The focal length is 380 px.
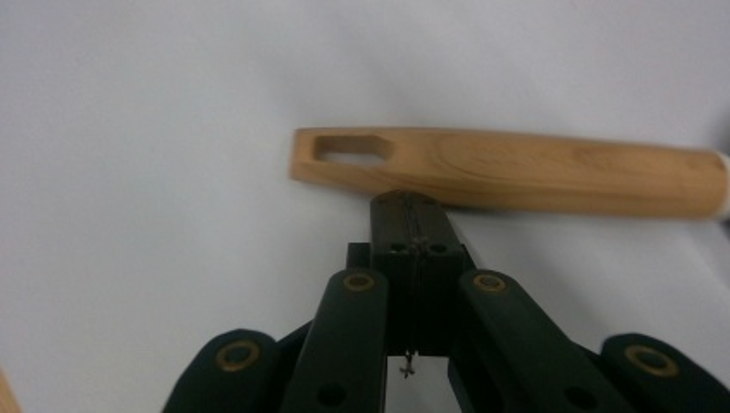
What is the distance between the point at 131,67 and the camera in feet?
0.41

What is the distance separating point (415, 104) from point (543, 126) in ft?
0.14

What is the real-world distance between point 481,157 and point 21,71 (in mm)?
152

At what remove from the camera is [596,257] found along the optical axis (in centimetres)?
11.7

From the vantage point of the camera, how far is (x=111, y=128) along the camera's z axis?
120 millimetres

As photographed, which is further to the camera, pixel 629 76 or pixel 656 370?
pixel 629 76

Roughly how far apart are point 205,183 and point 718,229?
0.17m

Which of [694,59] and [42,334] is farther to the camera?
[694,59]

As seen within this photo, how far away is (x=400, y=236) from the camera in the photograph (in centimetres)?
8.1

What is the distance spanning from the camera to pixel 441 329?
0.262 ft

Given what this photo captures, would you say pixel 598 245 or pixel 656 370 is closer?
pixel 656 370

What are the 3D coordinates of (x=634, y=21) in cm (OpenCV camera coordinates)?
(9.8, -6.7, 13.5)

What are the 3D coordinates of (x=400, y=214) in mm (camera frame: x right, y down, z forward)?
(9, 2, 89)

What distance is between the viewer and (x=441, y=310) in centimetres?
7.9

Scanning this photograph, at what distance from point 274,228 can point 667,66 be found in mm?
147

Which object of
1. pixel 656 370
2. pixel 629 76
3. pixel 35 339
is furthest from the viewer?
pixel 629 76

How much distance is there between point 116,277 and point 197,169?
0.04 m

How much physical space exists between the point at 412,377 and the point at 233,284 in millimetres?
58

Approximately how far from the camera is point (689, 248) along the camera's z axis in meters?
0.12

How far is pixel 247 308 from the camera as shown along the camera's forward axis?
0.364 feet

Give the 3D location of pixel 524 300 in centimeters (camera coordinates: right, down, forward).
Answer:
(2.9, 1.7, 6.8)

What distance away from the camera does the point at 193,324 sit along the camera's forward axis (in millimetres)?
110

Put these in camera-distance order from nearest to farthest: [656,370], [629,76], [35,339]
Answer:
1. [656,370]
2. [35,339]
3. [629,76]
